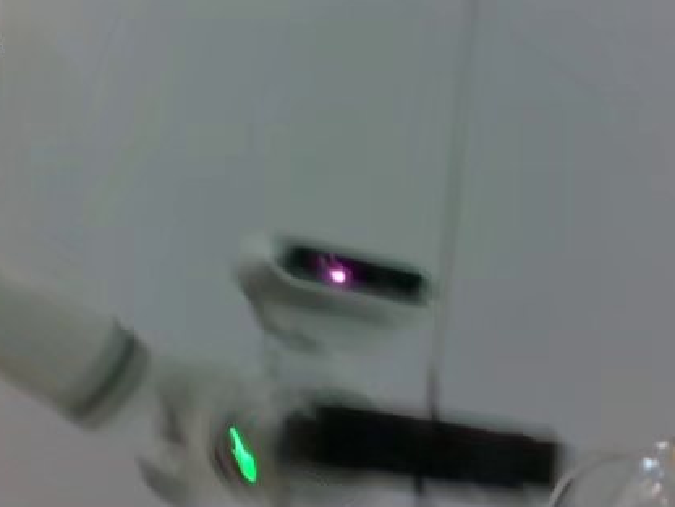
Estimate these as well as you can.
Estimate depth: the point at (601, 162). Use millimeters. About 726 millimeters
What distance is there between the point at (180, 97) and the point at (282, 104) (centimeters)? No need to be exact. About 8 centimeters
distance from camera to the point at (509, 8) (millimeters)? About 713 millimeters
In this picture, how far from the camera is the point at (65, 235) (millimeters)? About 718 millimeters
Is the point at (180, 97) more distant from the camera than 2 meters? No
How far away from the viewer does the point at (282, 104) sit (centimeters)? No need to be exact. About 71 centimeters
